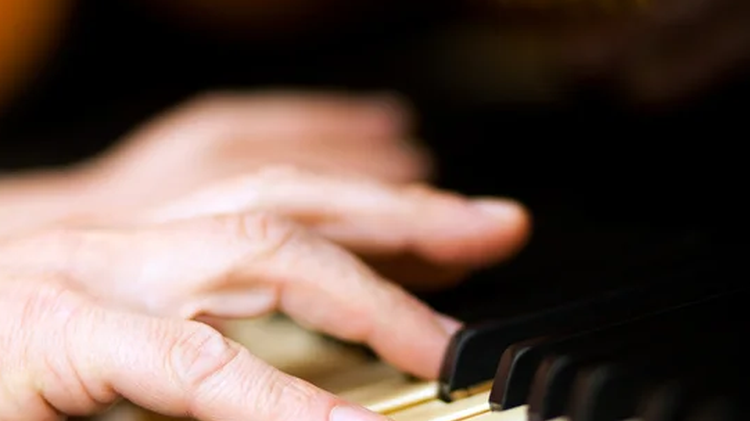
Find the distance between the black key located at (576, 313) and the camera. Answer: The black key located at (576, 313) sits about 36.0 centimeters away.
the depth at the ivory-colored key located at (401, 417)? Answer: It's about 34.6 centimeters away.
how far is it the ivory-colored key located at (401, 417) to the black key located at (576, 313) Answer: They're about 4.7 centimeters apart.
